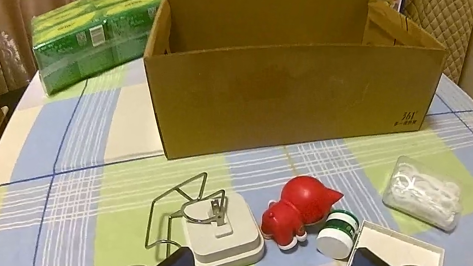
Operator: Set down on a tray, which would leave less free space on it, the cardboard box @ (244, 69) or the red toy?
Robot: the cardboard box
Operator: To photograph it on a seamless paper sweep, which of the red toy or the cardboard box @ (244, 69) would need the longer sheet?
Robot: the cardboard box
